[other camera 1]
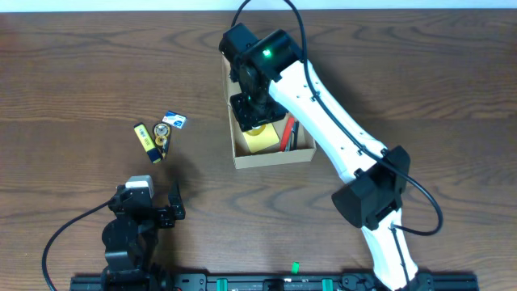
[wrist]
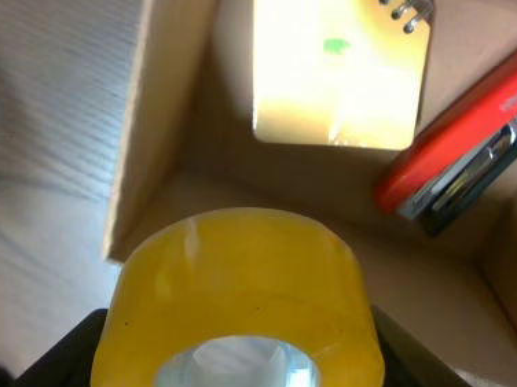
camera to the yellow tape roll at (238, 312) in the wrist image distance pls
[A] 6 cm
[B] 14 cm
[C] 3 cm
A

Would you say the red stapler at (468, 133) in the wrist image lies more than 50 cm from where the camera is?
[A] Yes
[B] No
B

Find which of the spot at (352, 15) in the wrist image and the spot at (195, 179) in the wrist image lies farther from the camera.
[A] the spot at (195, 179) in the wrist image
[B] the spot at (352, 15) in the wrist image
A

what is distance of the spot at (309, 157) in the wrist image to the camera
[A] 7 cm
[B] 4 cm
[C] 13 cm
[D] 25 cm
D

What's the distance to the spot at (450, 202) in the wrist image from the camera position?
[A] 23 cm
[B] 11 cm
A

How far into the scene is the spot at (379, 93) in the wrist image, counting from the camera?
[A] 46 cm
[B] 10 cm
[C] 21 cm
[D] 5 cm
C

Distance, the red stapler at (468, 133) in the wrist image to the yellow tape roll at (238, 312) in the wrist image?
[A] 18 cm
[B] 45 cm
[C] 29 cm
A

